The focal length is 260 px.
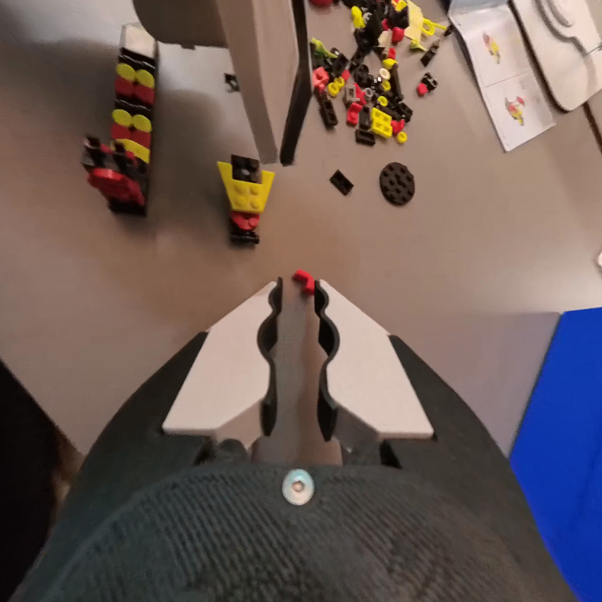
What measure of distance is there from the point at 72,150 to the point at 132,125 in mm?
31

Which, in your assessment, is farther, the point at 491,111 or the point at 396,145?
the point at 491,111

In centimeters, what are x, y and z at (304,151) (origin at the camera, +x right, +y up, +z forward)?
(0.2, 9.9, 17.8)

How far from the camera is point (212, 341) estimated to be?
90 millimetres

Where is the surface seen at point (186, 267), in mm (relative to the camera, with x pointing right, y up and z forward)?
(-62, 18, 143)

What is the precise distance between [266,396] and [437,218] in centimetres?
21.3

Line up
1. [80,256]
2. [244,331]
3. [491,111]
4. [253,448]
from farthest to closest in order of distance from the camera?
[491,111]
[253,448]
[80,256]
[244,331]

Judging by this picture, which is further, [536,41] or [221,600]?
[536,41]

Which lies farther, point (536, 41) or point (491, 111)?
point (536, 41)

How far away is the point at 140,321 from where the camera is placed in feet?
0.435

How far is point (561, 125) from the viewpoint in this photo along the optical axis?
30.5cm

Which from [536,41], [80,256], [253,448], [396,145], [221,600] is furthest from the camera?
[536,41]

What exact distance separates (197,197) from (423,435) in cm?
15.3

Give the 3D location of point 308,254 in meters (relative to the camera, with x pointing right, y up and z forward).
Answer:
(0.005, 0.030, 0.172)

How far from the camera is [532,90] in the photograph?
0.288 meters

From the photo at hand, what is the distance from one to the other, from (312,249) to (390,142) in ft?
0.375

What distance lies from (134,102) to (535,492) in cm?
35.5

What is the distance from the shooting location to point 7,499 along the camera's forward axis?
4.51 inches

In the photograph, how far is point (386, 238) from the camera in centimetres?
19.7

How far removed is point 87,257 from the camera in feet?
0.417

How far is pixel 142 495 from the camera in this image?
0.048 meters

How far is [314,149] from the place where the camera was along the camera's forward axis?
18.1 centimetres

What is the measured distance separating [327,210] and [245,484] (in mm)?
165
